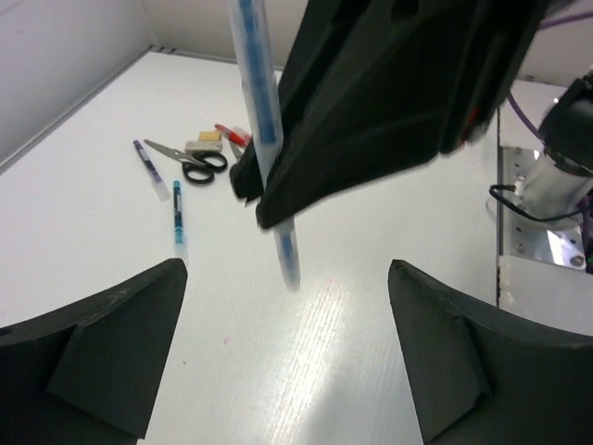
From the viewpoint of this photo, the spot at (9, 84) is 57.8 centimetres away.
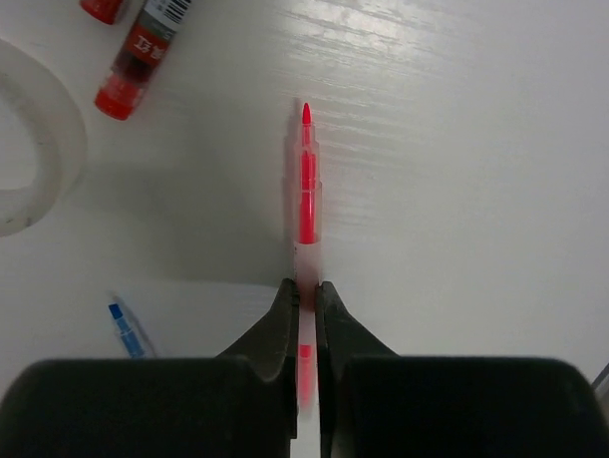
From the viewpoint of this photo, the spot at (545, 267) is 16.8 centimetres away.
